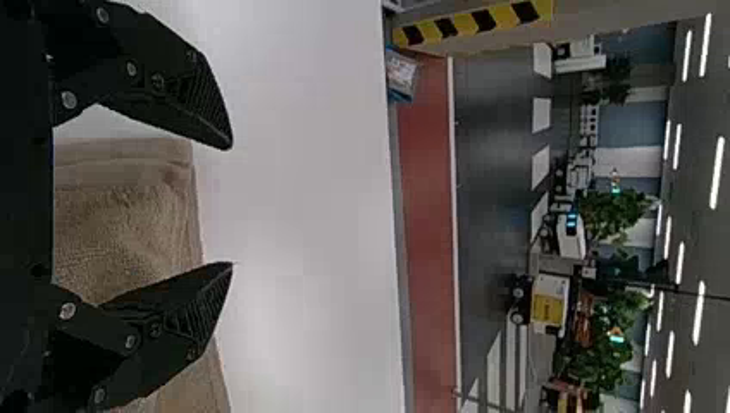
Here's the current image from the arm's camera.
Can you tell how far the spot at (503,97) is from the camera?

430 cm.

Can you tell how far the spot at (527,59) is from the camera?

536 cm.

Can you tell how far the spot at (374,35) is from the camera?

43 cm.

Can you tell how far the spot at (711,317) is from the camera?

614 cm.

